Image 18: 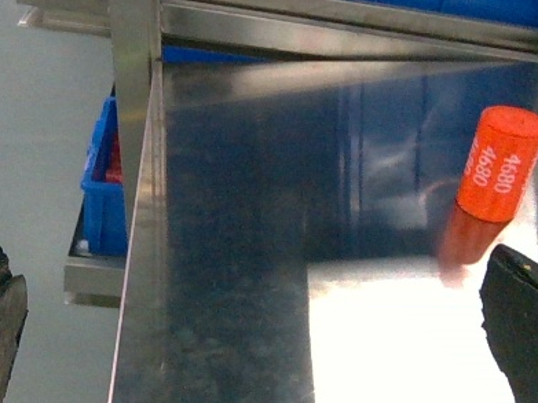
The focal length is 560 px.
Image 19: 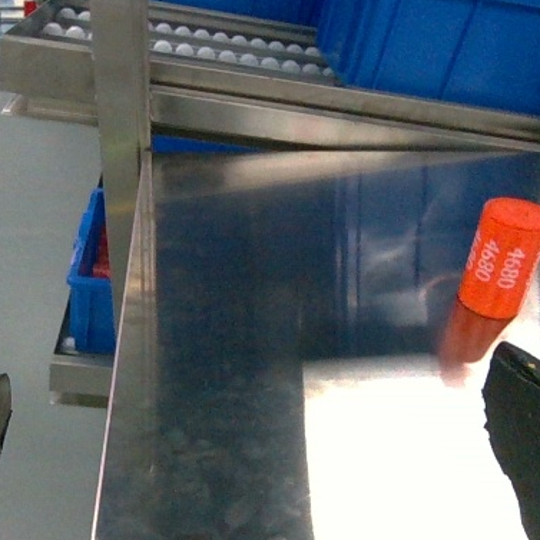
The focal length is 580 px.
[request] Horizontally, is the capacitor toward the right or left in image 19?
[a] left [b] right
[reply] [b] right
